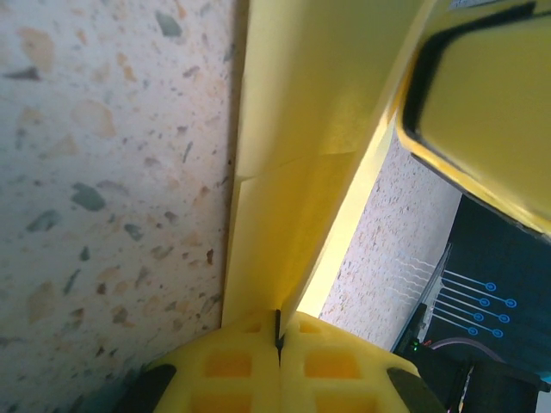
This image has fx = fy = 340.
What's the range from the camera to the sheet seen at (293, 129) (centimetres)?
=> Looks like 7.5 centimetres.
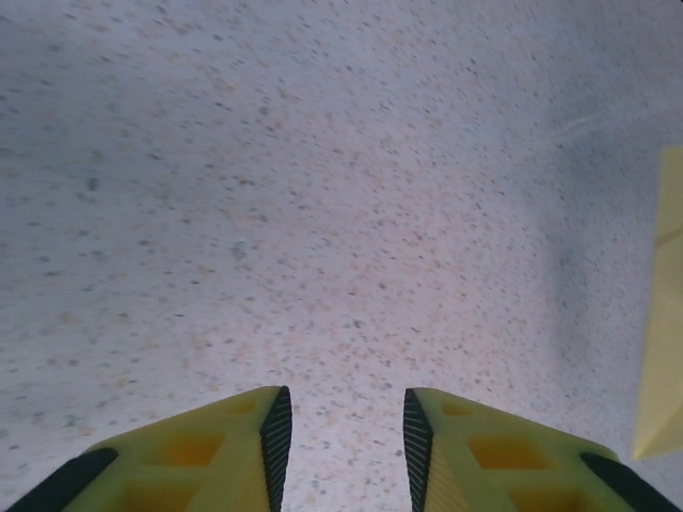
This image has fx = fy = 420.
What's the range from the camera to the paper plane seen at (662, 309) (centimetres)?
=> Looks like 23.1 centimetres.
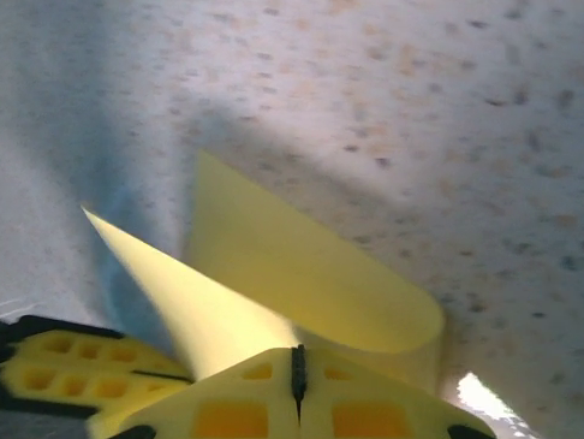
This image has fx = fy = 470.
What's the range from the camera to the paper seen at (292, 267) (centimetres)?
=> Looks like 12.4 centimetres.
